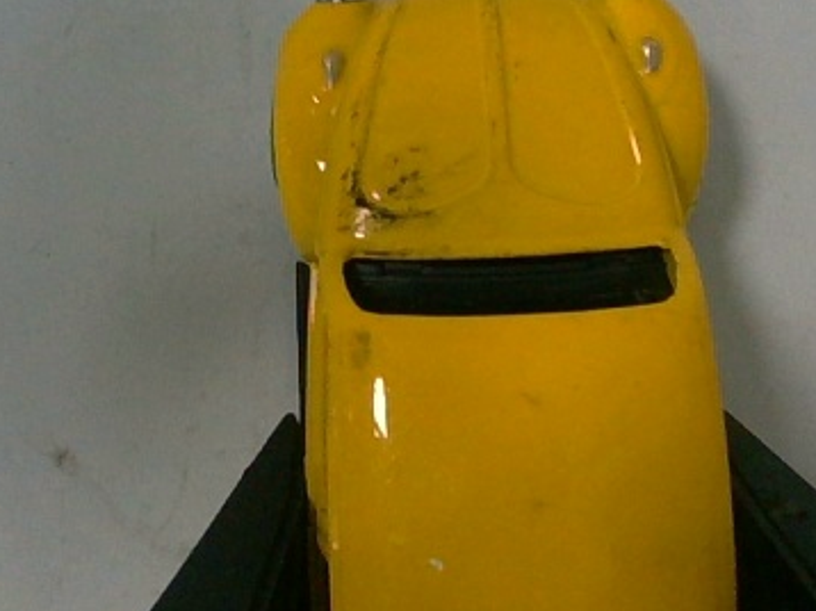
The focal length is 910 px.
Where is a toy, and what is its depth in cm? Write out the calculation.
Location: (491, 147)
Edges: (305, 387), (712, 363)
Span in the image = sqrt((712 - 305)^2 + (387 - 363)^2) = 408 px
Actual span: about 3.7 cm
Depth = focal length * actual span / span in the image = 910 * 3.7 / 408 = 8.3 cm
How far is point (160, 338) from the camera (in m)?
0.116
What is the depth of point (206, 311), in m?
0.117
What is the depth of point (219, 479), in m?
0.113
